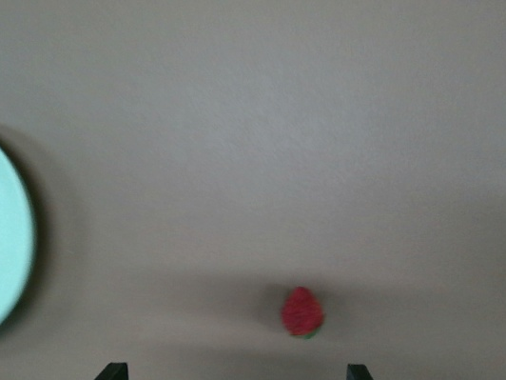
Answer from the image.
### Test item: indicate whether the strawberry is located left or right of the gripper.
Right

### What's the remaining forward stroke to the strawberry?
10.2 centimetres

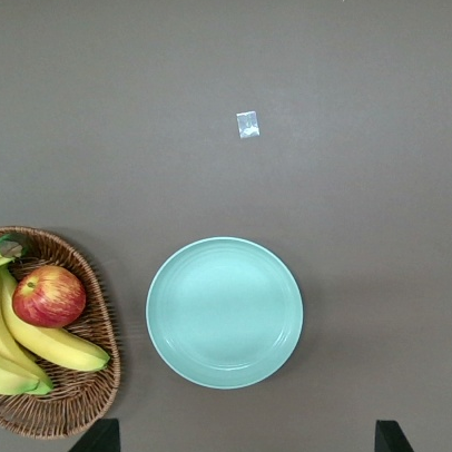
### Test item: indicate whether the mint-green plate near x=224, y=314 is located left or right of the gripper.
Left

### What's the remaining forward stroke to the mint-green plate?
40.2 centimetres

